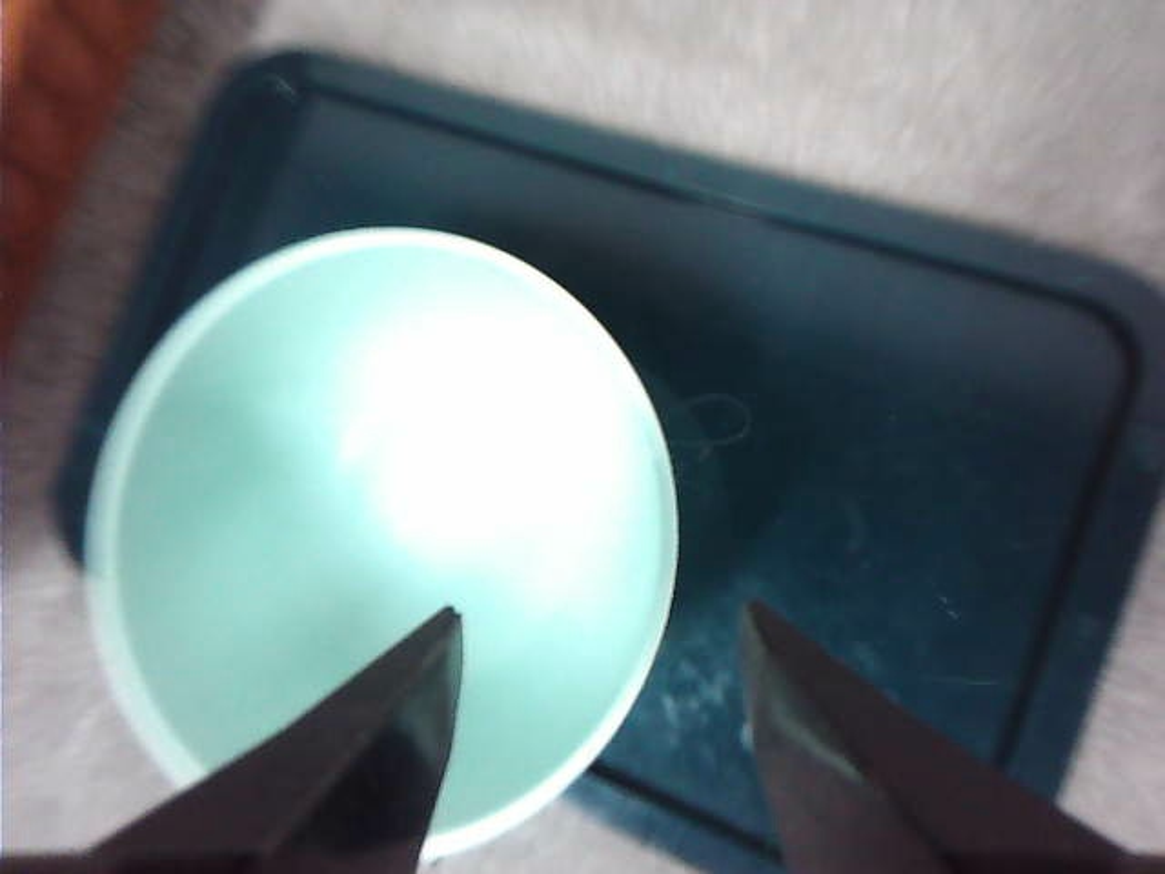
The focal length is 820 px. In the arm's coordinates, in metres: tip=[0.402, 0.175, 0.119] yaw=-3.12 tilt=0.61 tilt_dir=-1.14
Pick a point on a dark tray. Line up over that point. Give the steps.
Dark tray: at (912, 401)
Where the gripper would land: (639, 623)
Error right in the image ≈ 0.054 m
Error up in the image ≈ 0.051 m
Image right, in the arm's axes = (cos(yaw), sin(yaw)) = (cos(-3.12), sin(-3.12)) = (-1.000, -0.022)
Image up, in the arm's axes = (-sin(yaw), cos(yaw)) = (0.022, -1.000)
Move = error right × image right + error up × image up = 0.054 × (-1.000, -0.022) + 0.051 × (0.022, -1.000) = (-0.053, -0.052) m
Goal = tip + move = (0.402, 0.175) + (-0.053, -0.052) = (0.349, 0.123) m
Length of the move = √((-0.053)² + (-0.052)²) = 0.074 m
Lined up already (within 0.02 m)? 0.074 ≥ 0.02, so no
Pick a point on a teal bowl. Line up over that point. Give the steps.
Teal bowl: at (386, 428)
Where the gripper would land: (639, 623)
Error right in the image ≈ -0.076 m
Error up in the image ≈ 0.047 m
Image right, in the arm's axes = (cos(yaw), sin(yaw)) = (cos(-3.12), sin(-3.12)) = (-1.000, -0.022)
Image up, in the arm's axes = (-sin(yaw), cos(yaw)) = (0.022, -1.000)
Move = error right × image right + error up × image up = -0.076 × (-1.000, -0.022) + 0.047 × (0.022, -1.000) = (0.077, -0.045) m
Goal = tip + move = (0.402, 0.175) + (0.077, -0.045) = (0.479, 0.130) m
Length of the move = √(0.077² + (-0.045)²) = 0.089 m
Lined up already (within 0.02 m)? 0.089 ≥ 0.02, so no
